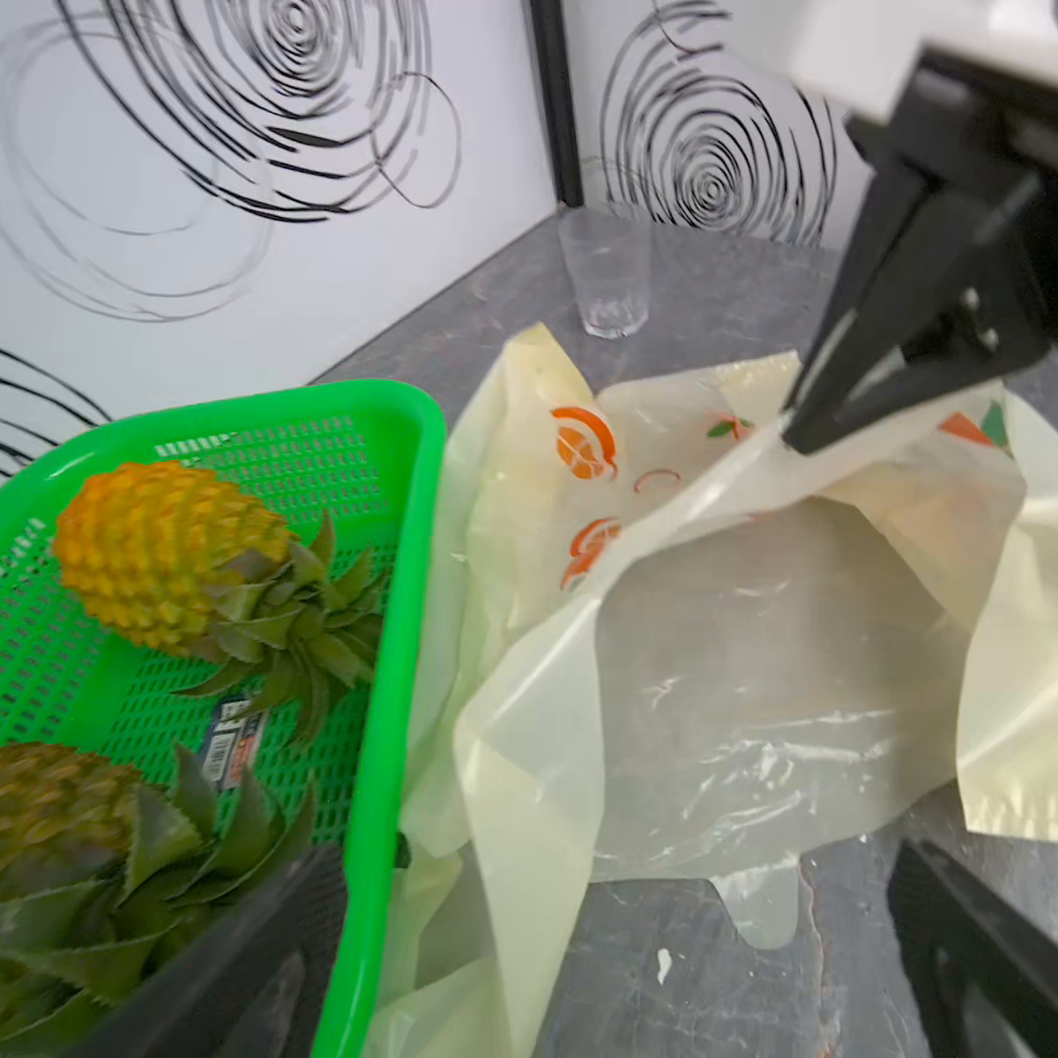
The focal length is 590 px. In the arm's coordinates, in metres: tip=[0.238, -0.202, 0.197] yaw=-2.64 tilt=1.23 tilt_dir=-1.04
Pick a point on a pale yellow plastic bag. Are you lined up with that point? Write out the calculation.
Pale yellow plastic bag: pixel (582, 487)
Spot straight below the gripper: (664, 1030)
Error right in the image ~ -0.037 m
Error up in the image ~ 0.277 m
Image right, in the arm's axes = (cos(yaw), sin(yaw)) = (cos(-2.64), sin(-2.64)) = (-0.877, -0.481)
Image up, in the arm's axes = (-sin(yaw), cos(yaw)) = (0.481, -0.877)
Move = error right * image right + error up * image up = -0.037 * (-0.877, -0.481) + 0.277 * (0.481, -0.877) = (0.166, -0.225) m
Goal = tip + move = (0.238, -0.202) + (0.166, -0.225) = (0.404, -0.427) m
Distance to move = sqrt(0.166**2 + (-0.225)**2) = 0.280 m
Lined up (within 0.02 m)? 0.280 >= 0.02, so no
